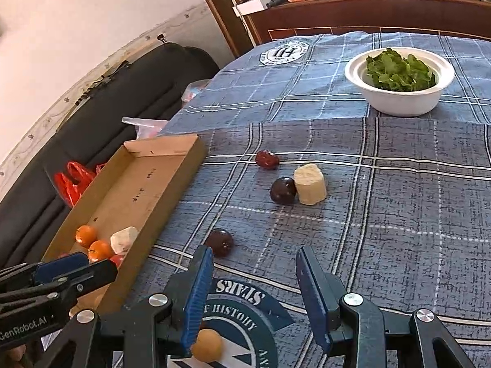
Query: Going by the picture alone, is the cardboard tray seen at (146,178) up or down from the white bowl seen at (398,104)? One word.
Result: down
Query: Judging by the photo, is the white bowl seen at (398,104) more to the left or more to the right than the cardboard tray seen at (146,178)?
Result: right
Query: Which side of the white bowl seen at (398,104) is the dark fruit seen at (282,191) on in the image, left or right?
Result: left
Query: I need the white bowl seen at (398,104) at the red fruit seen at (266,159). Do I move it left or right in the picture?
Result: left
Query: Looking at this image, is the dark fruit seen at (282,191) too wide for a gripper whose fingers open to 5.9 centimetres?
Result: no
